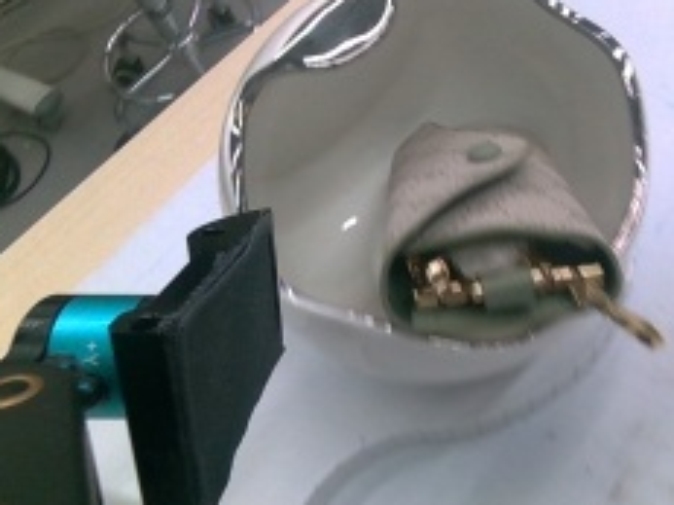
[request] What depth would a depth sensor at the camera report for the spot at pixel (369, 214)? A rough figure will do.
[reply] about 25 cm
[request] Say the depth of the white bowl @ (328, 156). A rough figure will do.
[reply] about 24 cm
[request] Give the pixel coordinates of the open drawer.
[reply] no open drawer in view
